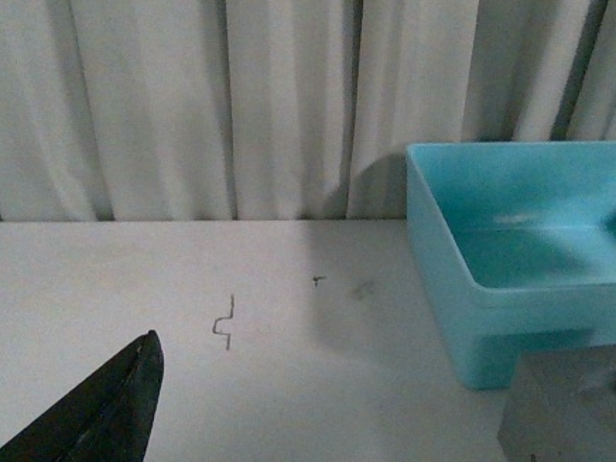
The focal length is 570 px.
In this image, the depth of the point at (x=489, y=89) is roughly 55 centimetres.
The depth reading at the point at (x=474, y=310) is 37 centimetres.
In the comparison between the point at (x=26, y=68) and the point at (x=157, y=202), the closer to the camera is the point at (x=26, y=68).
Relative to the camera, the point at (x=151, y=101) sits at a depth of 53 centimetres.
